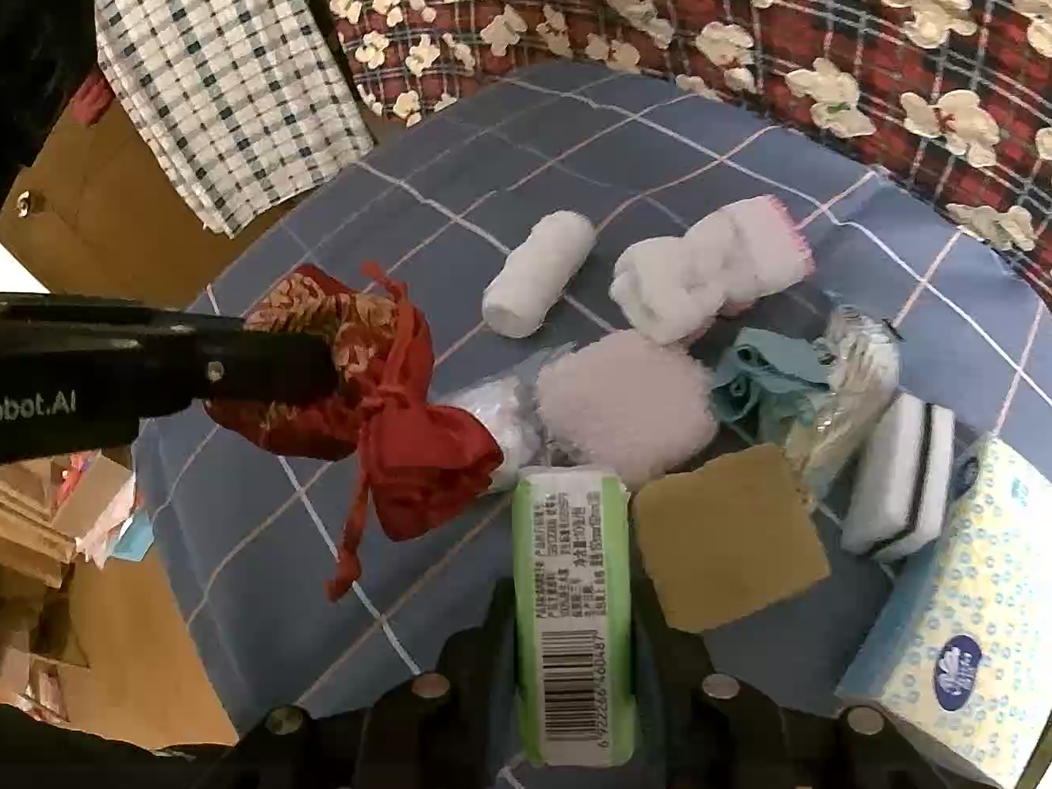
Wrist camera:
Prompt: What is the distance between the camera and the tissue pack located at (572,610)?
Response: About 0.101 meters.

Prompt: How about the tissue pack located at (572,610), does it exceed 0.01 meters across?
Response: Yep.

